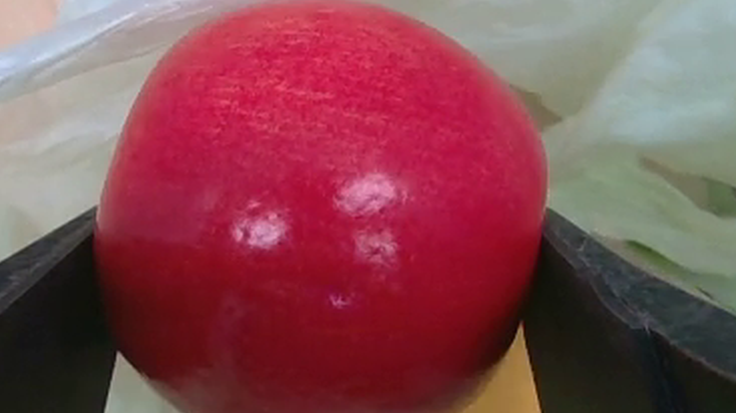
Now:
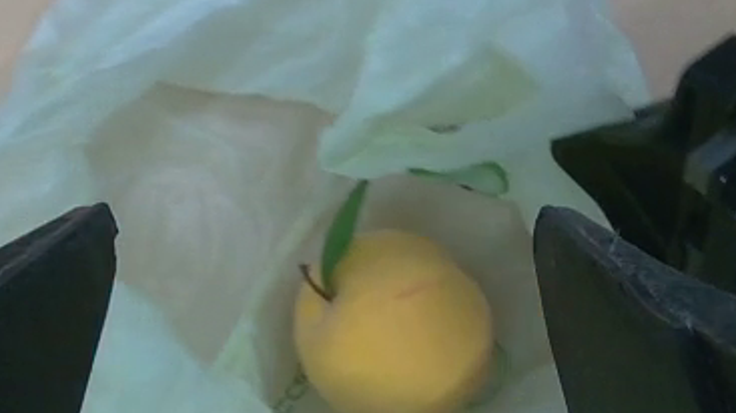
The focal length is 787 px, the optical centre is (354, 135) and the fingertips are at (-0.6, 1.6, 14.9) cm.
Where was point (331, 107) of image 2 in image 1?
[558, 106]
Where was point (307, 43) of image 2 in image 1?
[555, 7]
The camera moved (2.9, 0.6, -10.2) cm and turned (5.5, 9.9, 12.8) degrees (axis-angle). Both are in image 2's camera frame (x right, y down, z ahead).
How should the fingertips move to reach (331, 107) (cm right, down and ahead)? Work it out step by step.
Same point in image 1: (558, 106)
Lens distortion: small
Without the rotation = (558, 106) rotated by (-5.5, -9.9, -12.8) degrees = (416, 153)
Shift in x = 416 − 331 = 85 px
Pixels from centre = 416 − 354 = 62 px
Depth = (focal length × move right − pixels from centre × move ahead) / shift = (787 × 2.9 − 62 × (-10.2)) / 85 = (2282.3 − (-632.4)) / 85 = 2914.7 / 85 = 34.3 cm
Right of the camera = (x − centre x) × depth / focal length = (331 − 354) × 34.3 / 787 = -1.0 cm
Down from the camera = (y − centre y) × depth / focal length = (107 − 135) × 34.3 / 787 = -1.2 cm
Offset = (right, down, depth) − fingertips = (-1.0, -1.2, 34.3) − (-0.6, 1.6, 14.9) = (-0.4, -2.8, 19.4) cm
Between the fingers? no
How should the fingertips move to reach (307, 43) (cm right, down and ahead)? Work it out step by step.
Same point in image 1: (555, 7)
Lens distortion: small
Without the rotation = (555, 7) rotated by (-5.5, -9.9, -12.8) degrees = (391, 61)
Shift in x = 391 − 307 = 84 px
Pixels from centre = 391 − 354 = 37 px
Depth = (focal length × move right − pixels from centre × move ahead) / shift = (787 × 2.9 − 37 × (-10.2)) / 84 = (2282.3 − (-377.4)) / 84 = 2659.7 / 84 = 31.7 cm
Right of the camera = (x − centre x) × depth / focal length = (307 − 354) × 31.7 / 787 = -1.9 cm
Down from the camera = (y − centre y) × depth / focal length = (43 − 135) × 31.7 / 787 = -3.7 cm
Offset = (right, down, depth) − fingertips = (-1.9, -3.7, 31.7) − (-0.6, 1.6, 14.9) = (-1.3, -5.3, 16.8) cm
Between the fingers? no
